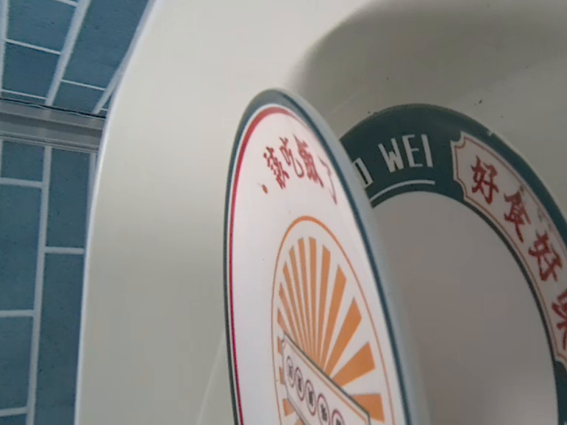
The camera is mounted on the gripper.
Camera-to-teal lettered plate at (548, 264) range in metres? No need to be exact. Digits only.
0.11
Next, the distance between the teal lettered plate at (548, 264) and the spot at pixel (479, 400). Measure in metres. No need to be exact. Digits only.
0.05
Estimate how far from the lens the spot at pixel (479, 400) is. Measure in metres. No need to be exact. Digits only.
0.14
